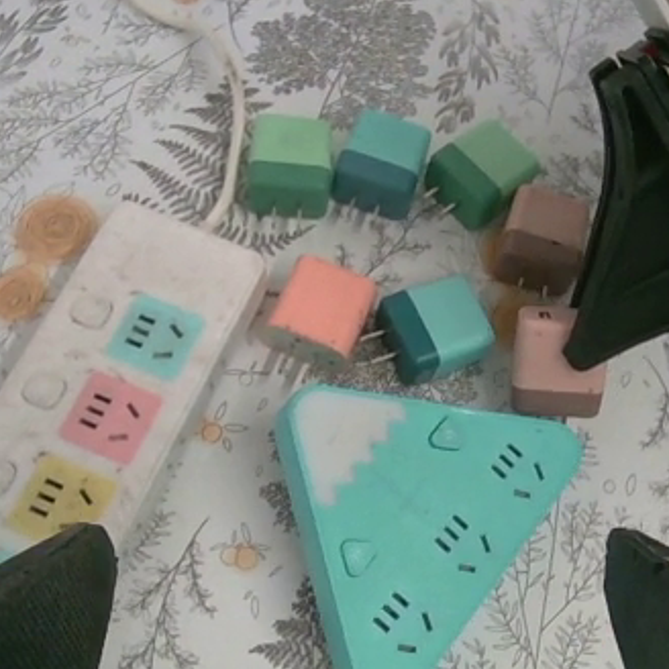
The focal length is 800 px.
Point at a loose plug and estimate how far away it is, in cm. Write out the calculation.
Location: (433, 331)
Opposite edges: (388, 348), (482, 308)
Span in the image = √((482 − 388)² + (348 − 308)²) = 102 px
True span ≈ 4.9 cm
Depth = focal length × true span / span in the image = 800 × 4.9 / 102 = 38.4 cm
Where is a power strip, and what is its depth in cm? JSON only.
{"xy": [92, 421], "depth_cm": 33.9}
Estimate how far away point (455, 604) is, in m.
0.328
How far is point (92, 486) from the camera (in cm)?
33.0
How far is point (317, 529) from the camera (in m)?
0.320
